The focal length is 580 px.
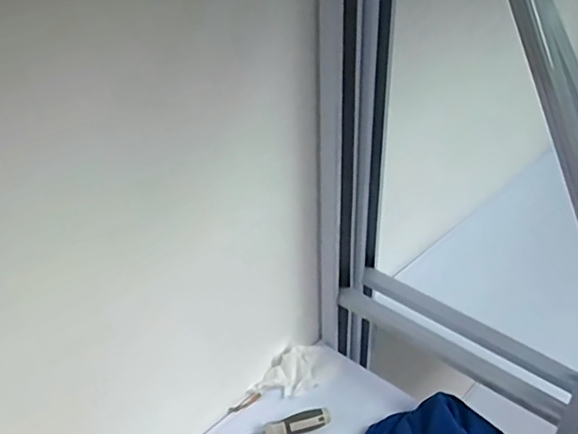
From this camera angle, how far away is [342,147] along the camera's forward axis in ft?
2.425

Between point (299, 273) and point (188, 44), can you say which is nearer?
point (188, 44)

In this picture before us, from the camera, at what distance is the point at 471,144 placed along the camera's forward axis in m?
0.648

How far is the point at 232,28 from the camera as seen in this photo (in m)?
0.697

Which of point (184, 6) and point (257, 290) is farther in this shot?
point (257, 290)

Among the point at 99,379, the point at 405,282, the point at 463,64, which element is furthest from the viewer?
the point at 405,282

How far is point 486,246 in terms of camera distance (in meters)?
0.709

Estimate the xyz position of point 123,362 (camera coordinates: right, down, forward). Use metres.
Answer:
(-0.217, 0.196, 0.791)

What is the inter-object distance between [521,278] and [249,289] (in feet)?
1.229

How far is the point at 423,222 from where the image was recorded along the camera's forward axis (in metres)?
0.786

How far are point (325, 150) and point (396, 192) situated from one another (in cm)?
12.8

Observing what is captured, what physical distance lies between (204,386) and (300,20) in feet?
1.631

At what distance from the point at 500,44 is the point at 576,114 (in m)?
0.098

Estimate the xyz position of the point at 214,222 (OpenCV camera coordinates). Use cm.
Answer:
(-9.7, 1.0, 80.0)

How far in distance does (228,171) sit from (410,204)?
0.246 m

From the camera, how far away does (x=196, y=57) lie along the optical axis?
0.720m

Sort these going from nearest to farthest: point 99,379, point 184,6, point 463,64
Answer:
point 463,64
point 184,6
point 99,379

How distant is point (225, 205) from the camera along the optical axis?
0.794 meters

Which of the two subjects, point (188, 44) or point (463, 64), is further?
point (188, 44)

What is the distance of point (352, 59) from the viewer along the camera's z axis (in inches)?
27.15

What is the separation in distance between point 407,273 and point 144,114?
418mm

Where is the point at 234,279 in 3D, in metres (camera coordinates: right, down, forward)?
(-0.074, 0.089, 0.825)

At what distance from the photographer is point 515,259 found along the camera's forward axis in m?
0.677
